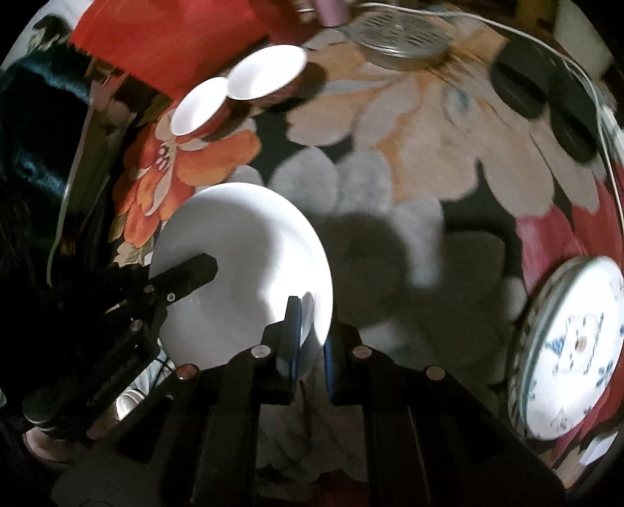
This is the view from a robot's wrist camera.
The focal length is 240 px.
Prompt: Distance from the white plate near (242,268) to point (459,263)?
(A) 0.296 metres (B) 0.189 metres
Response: (B)

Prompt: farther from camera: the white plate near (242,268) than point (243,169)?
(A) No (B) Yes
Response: (A)

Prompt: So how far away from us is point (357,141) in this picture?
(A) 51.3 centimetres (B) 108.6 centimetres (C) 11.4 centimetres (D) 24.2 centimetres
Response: (D)

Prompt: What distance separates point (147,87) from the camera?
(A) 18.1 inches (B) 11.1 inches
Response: (A)

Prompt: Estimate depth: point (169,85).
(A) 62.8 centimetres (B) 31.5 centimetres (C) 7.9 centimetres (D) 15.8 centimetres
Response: (B)

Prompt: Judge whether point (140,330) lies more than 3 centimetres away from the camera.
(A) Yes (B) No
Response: (A)

